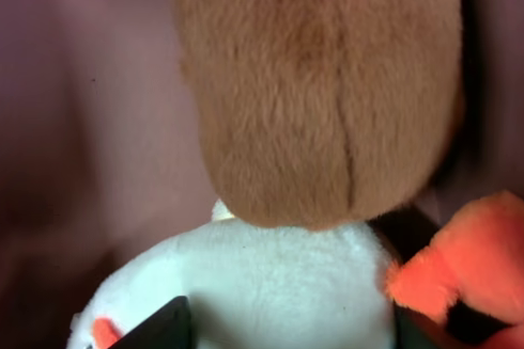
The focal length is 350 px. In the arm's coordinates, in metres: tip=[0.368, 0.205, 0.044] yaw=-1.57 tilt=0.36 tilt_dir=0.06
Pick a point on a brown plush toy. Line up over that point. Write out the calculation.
Brown plush toy: pixel (304, 111)
Going straight down, the gripper lands at: (296, 313)
Error right in the image ≈ 0.002 m
Error up in the image ≈ 0.051 m
Image right, in the arm's axes = (cos(yaw), sin(yaw)) = (cos(-1.57), sin(-1.57)) = (0.001, -1.000)
Image up, in the arm's axes = (-sin(yaw), cos(yaw)) = (1.000, 0.001)
Move = error right * image right + error up * image up = 0.002 * (0.001, -1.000) + 0.051 * (1.000, 0.001) = (0.051, -0.002) m
Goal = tip + move = (0.368, 0.205) + (0.051, -0.002) = (0.419, 0.203) m
Length of the move = sqrt(0.051^2 + (-0.002)^2) = 0.051 m
Lined up already (within 0.02 m)? 0.051 >= 0.02, so no
